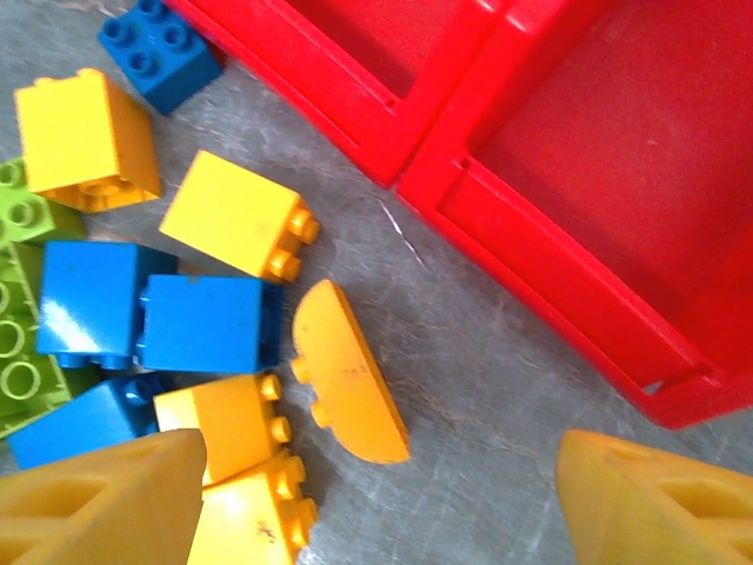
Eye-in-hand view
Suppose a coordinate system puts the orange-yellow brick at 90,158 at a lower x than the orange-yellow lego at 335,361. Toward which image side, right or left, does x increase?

right

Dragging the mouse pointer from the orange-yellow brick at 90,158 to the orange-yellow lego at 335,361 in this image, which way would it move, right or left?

right

